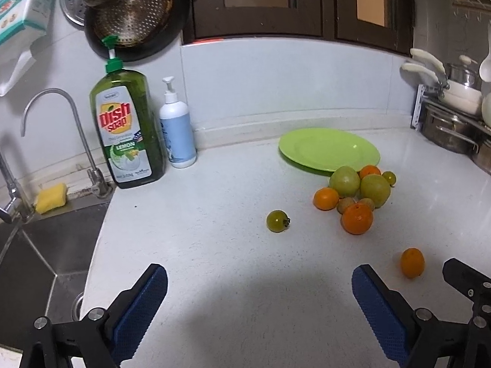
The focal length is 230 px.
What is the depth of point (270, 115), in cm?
54.3
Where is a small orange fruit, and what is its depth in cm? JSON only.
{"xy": [325, 199], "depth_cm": 32.4}
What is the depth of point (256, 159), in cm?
47.6
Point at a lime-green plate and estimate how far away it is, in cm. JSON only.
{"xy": [319, 148], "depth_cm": 49.5}
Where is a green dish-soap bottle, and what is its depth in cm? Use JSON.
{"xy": [125, 120], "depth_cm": 33.2}
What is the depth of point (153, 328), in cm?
19.6
